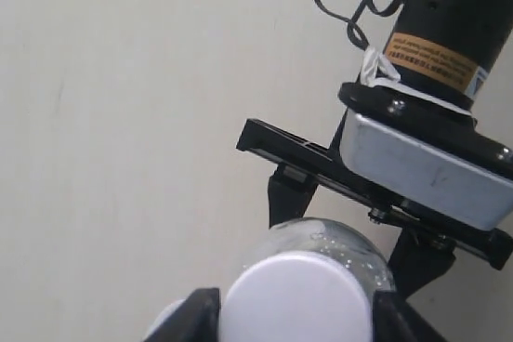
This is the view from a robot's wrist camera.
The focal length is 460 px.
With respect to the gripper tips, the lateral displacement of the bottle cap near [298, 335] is 0.1 cm left.
